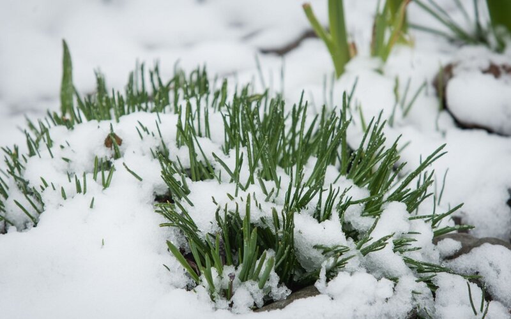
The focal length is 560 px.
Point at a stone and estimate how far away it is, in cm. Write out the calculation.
Position in the image: (290, 299)
Opposite edges: (253, 311), (317, 289)
Span in the image = √((317 − 253)² + (311 − 289)²) = 68 px
Real span ≈ 5.0 cm
Depth = focal length × real span / span in the image = 560 × 5.0 / 68 = 41.2 cm
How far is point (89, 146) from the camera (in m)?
0.515
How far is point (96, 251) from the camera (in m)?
0.443
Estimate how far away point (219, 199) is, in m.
0.449
